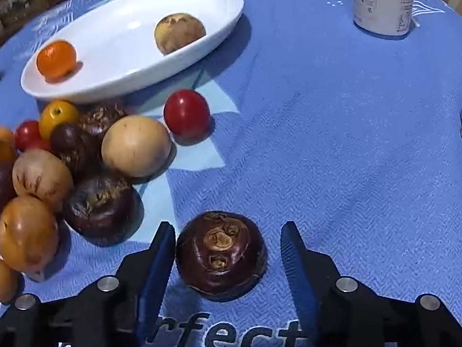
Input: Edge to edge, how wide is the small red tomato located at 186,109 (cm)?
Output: 3.0
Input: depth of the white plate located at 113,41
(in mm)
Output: 316
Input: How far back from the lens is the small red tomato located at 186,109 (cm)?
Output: 17.6
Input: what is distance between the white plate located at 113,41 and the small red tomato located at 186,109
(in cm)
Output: 21.3
